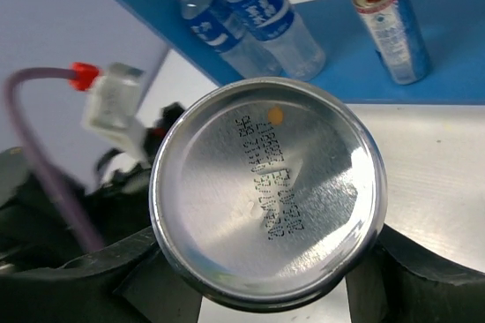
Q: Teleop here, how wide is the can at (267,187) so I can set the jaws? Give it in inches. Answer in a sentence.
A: The real width of the can at (267,187) is roughly 2.4 inches.
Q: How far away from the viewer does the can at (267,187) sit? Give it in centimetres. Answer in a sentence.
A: The estimated depth of the can at (267,187) from the camera is 9.8 centimetres.
